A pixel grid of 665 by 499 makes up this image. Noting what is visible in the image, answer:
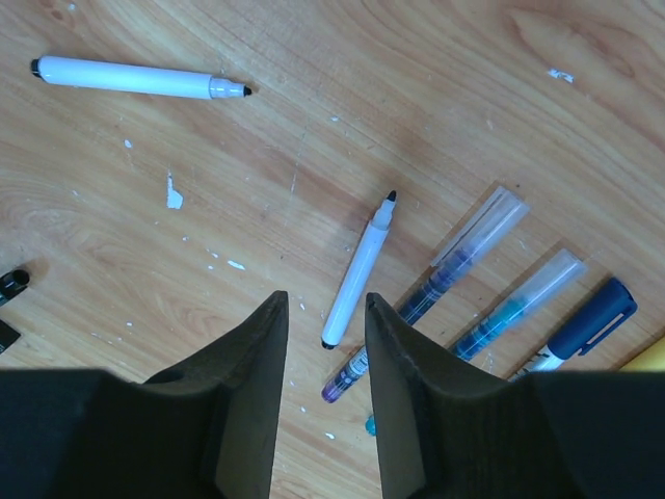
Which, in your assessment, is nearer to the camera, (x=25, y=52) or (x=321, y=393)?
(x=25, y=52)

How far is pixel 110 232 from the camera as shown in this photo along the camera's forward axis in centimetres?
19.3

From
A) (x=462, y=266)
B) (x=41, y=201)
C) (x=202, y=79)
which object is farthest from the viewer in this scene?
(x=41, y=201)

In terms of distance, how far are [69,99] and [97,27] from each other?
33 millimetres

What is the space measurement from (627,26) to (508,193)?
0.06 meters

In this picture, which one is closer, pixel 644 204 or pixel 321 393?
pixel 644 204

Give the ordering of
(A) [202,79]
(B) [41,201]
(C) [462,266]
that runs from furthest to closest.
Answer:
1. (B) [41,201]
2. (C) [462,266]
3. (A) [202,79]

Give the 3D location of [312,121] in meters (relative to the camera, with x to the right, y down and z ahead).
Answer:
(-0.007, -0.049, 0.157)

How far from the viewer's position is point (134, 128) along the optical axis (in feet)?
0.55

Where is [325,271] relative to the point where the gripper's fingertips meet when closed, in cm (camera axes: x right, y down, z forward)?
(0.5, -0.8, 4.0)

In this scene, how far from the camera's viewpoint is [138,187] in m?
0.18

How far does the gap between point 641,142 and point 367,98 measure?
101 millimetres

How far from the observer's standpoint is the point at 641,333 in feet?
0.60

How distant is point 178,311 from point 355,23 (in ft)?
0.52

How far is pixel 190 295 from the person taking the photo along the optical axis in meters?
0.21

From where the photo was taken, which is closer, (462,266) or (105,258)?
(462,266)

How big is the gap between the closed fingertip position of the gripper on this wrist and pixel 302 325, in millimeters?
61

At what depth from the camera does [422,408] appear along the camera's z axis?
6.1 cm

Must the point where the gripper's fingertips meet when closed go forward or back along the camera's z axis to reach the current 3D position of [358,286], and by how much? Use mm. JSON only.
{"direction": "forward", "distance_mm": 32}

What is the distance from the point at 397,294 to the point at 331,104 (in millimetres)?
90

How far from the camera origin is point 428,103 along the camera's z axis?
0.487ft

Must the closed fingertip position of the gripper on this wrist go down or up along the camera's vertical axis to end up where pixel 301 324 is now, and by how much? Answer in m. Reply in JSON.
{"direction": "down", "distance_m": 0.020}

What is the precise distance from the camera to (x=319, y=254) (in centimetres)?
18.4

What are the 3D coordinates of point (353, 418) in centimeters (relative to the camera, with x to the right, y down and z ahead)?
(1.4, 10.0, 23.4)

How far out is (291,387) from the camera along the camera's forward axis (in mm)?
228

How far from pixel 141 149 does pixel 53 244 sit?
78 mm

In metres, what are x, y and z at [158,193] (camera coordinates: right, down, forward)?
(-0.077, -0.024, 0.181)
